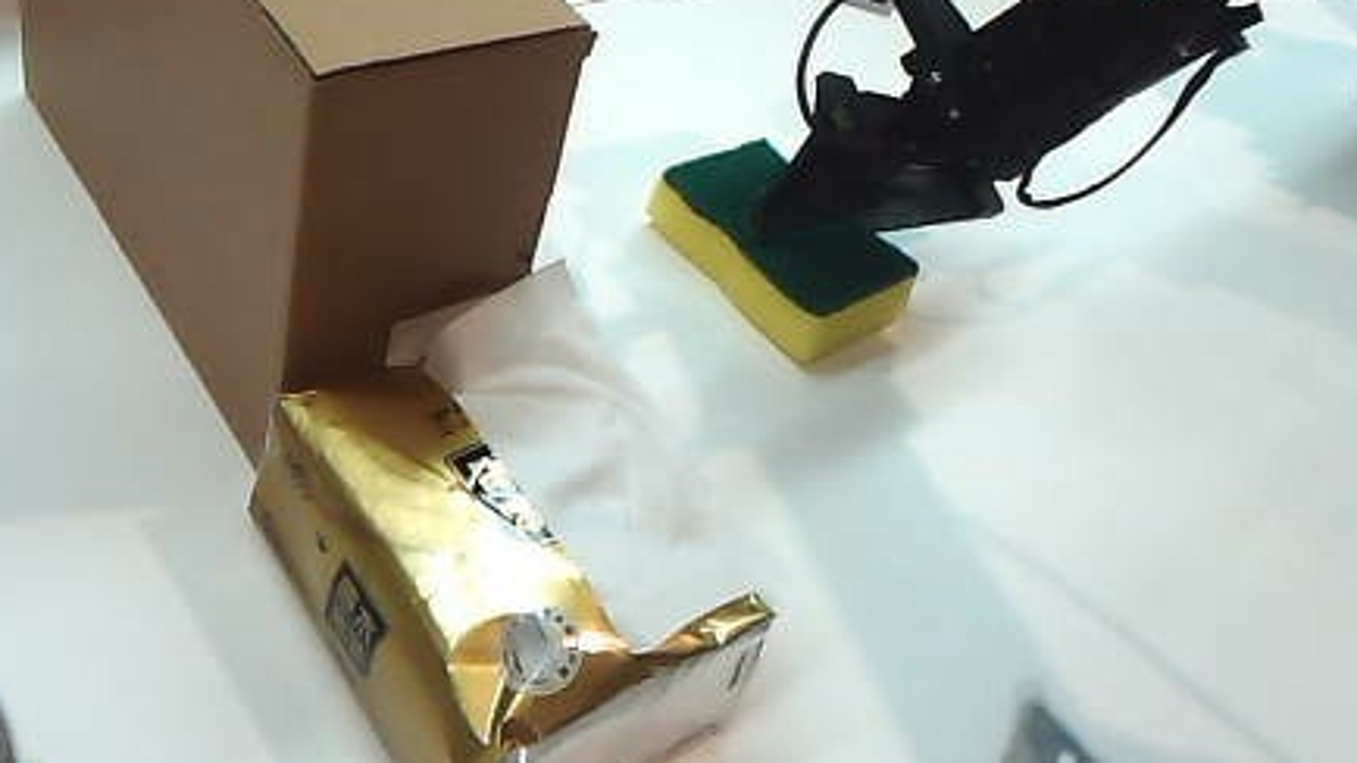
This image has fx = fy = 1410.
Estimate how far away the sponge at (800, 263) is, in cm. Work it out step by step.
Actual size ≈ 11.0 cm
Edges: (685, 163), (876, 330)
Apparent size = √((876 - 685)² + (330 - 163)²) = 254 px
Distance from the camera = focal length × actual size / apparent size = 1410 × 11.0 / 254 = 61.1 cm
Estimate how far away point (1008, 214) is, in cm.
72.4
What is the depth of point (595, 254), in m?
0.612
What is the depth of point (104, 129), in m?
0.520
